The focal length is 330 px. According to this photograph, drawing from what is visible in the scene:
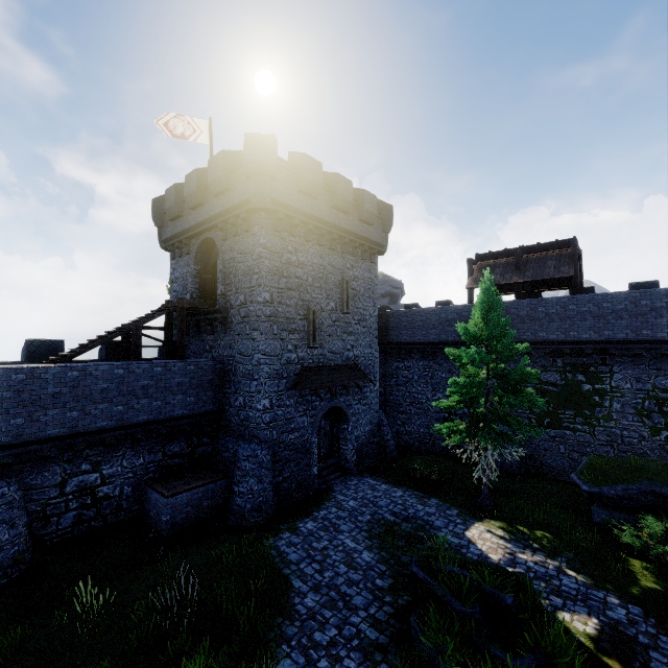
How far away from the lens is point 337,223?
18.8m

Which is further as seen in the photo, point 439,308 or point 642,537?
point 439,308

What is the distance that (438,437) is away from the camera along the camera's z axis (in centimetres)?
2425

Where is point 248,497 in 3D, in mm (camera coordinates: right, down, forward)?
(-3591, 6897, 14102)

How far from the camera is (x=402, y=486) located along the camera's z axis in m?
17.5

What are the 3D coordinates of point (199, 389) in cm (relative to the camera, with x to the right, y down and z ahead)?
(-653, 272, 1625)

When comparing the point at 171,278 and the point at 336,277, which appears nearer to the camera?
the point at 336,277

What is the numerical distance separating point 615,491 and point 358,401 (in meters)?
12.4

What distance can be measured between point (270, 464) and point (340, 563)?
17.0 ft

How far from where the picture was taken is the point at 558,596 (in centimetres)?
961

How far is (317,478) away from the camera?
1830cm

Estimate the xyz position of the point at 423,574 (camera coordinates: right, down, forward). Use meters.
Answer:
(2.30, 6.20, 8.61)

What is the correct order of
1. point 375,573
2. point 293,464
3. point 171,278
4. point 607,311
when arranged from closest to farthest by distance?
point 375,573 < point 293,464 < point 607,311 < point 171,278

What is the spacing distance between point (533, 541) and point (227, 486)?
1260 centimetres

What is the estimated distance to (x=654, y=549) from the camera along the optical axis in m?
10.6

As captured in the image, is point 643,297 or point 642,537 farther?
point 643,297

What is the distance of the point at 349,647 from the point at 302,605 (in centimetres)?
185

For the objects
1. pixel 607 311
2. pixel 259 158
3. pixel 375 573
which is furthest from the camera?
pixel 607 311

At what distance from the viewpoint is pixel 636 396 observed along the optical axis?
17.4 meters

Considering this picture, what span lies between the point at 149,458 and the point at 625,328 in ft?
79.5

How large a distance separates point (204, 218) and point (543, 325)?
2024 cm

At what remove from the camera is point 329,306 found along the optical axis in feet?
62.1

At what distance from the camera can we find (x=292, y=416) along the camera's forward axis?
16.6 m
